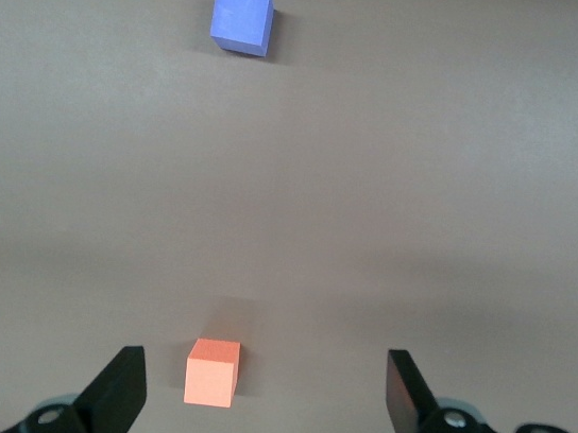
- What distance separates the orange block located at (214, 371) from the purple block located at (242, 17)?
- 0.433 metres.
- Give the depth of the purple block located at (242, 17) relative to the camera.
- 0.455 metres.
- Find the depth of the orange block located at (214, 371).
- 0.533 metres.
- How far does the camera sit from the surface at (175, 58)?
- 0.518 metres.
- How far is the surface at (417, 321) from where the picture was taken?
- 0.573 metres.
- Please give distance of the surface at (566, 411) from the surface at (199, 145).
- 0.646 metres.
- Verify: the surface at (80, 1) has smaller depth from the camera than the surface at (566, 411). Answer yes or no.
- Yes.
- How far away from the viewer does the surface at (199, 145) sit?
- 0.537 metres.
